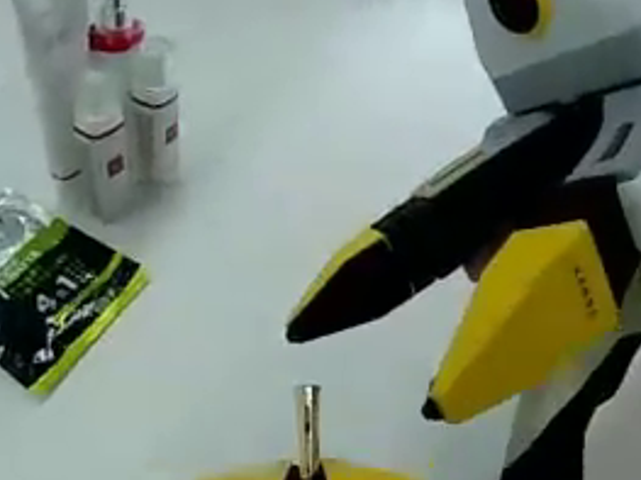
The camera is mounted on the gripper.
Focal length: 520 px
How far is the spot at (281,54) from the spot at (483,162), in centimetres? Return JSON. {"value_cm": 46.4}
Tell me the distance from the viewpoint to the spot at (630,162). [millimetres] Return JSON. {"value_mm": 111}
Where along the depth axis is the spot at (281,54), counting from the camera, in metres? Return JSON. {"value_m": 0.591}
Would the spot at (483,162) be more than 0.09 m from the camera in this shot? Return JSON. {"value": true}
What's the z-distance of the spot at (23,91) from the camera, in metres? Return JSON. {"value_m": 0.460}
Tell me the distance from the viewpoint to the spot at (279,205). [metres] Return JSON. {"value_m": 0.403}
